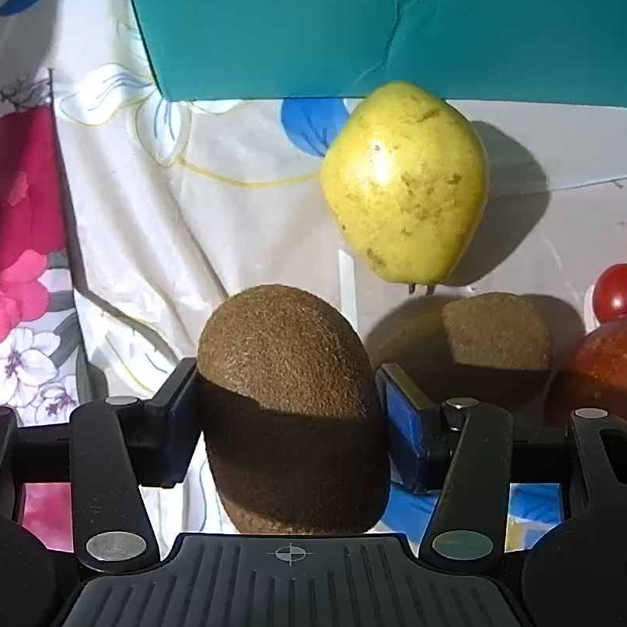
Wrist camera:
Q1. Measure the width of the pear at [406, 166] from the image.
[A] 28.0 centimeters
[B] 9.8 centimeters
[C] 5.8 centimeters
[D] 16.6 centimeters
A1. C

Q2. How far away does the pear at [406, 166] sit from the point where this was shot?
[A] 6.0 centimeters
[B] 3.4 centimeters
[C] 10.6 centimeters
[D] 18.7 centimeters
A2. D

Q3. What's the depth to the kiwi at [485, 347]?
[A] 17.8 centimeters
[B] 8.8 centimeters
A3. A

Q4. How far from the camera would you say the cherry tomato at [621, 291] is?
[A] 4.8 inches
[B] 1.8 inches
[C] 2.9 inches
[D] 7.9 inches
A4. D

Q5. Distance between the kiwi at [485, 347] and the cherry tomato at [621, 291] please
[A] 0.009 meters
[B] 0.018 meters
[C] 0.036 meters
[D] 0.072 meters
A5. D

